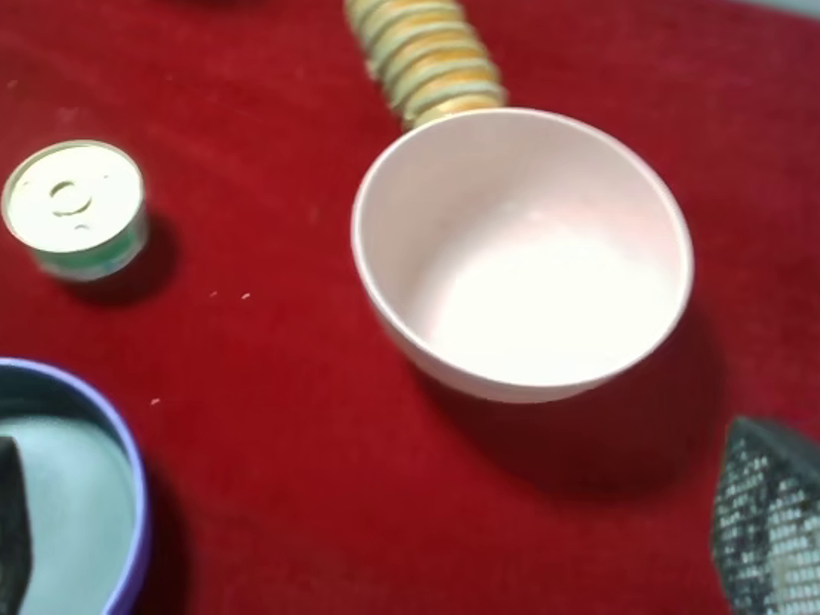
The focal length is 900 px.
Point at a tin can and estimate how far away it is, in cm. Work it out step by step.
Location: (72, 199)
Edge pixels: (55, 144), (99, 277)
Span in pixels = √((99 − 55)² + (277 − 144)²) = 140 px
True span ≈ 7.2 cm
Depth = focal length × true span ÷ span in pixels = 900 × 7.2 ÷ 140 = 46.3 cm
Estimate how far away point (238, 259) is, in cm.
46.7
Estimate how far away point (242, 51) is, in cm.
54.3
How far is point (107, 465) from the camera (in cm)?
40.5
